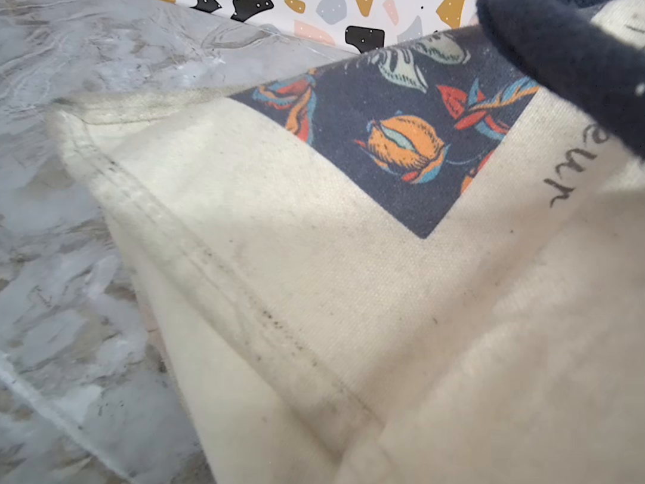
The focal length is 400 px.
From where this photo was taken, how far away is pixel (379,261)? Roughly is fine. about 13 centimetres
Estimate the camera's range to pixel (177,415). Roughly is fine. about 23 centimetres
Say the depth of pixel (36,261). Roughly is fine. about 27 centimetres
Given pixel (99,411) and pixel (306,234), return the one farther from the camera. pixel (99,411)
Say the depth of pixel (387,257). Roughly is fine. about 13 centimetres
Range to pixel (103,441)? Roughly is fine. about 22 centimetres
